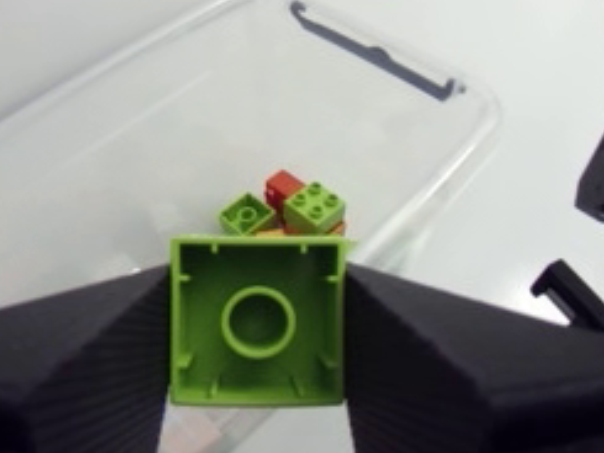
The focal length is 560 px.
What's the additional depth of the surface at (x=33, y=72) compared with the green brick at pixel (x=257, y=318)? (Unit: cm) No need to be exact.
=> 41 cm.
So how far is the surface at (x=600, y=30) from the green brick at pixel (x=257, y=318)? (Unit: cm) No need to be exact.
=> 66 cm.
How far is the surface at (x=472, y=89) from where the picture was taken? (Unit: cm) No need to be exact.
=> 27 cm.
